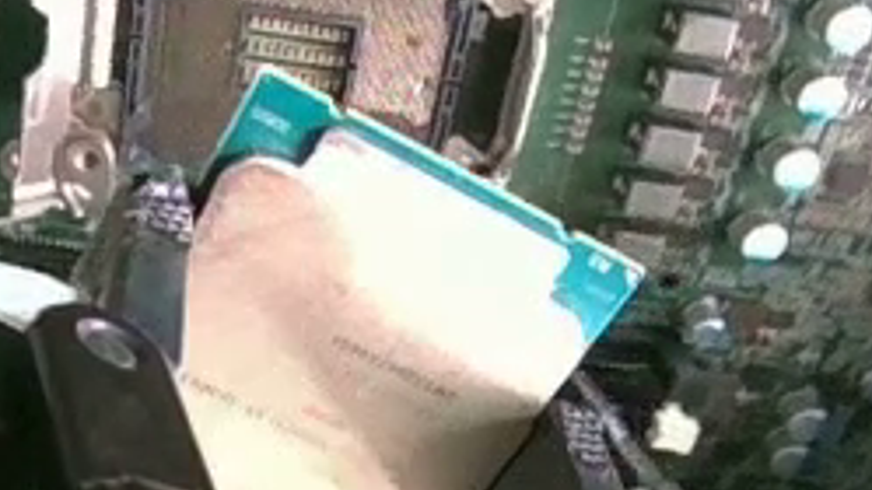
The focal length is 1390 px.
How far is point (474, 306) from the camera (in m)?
0.15
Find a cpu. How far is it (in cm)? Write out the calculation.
Pixel: (404, 365)
Opposite edges: (191, 243), (517, 447)
Size in the image = √((517 - 191)² + (447 - 243)²) = 385 px
Real size ≈ 4.2 cm
Distance from the camera = focal length · real size / size in the image = 1390 · 4.2 / 385 = 15.2 cm
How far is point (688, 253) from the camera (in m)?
0.27
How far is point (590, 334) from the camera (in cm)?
14.9
